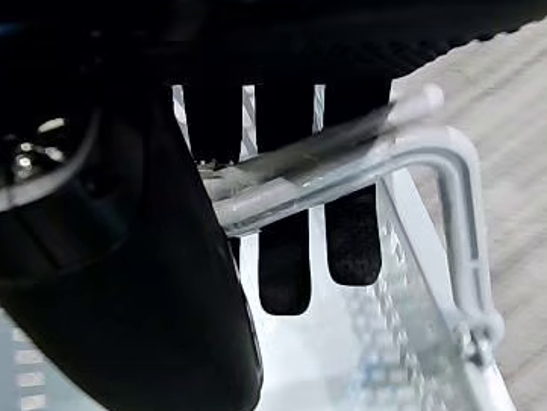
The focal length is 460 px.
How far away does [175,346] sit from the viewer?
75 mm

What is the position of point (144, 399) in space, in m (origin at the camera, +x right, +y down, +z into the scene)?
(-0.024, 0.036, 0.083)

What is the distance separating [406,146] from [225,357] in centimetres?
6.4

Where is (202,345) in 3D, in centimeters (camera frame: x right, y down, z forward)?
(-1.3, 2.5, 7.9)

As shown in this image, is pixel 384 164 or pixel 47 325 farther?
pixel 384 164

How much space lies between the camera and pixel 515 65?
2.534 ft

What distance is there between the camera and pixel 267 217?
106mm

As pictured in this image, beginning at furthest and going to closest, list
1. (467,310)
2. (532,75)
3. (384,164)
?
(532,75) → (467,310) → (384,164)

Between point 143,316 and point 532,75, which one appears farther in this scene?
point 532,75

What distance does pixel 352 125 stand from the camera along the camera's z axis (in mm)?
107

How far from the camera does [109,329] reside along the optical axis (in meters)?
0.07

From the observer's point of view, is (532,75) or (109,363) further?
(532,75)

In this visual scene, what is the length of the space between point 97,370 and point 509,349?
2.090 feet

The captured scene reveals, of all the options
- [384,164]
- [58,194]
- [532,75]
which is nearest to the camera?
[58,194]

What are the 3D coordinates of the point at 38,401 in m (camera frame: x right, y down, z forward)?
(-0.141, 0.117, 0.262)

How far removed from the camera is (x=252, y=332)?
0.308 feet

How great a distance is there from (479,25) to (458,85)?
78.5cm

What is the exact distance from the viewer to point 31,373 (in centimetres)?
26.5

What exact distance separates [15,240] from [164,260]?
1.9 cm

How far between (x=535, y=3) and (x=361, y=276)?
0.258 ft

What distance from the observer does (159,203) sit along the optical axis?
63mm

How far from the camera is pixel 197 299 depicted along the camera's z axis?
0.240 ft

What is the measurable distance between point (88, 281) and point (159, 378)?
0.03 m
